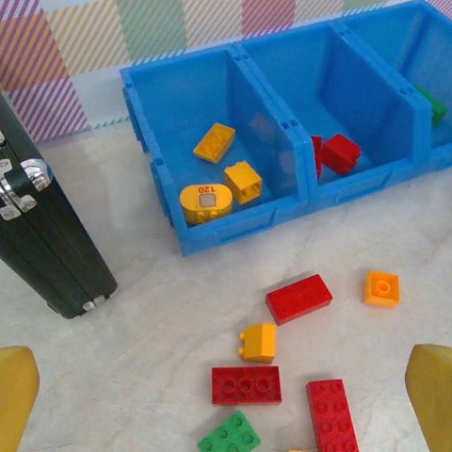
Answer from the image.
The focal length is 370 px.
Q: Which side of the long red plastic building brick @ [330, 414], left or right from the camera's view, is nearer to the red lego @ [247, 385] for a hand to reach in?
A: left
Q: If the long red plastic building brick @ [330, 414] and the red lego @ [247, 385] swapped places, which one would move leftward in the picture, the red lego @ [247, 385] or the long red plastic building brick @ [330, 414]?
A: the long red plastic building brick
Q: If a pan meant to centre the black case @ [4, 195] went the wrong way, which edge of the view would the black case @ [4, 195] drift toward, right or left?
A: left
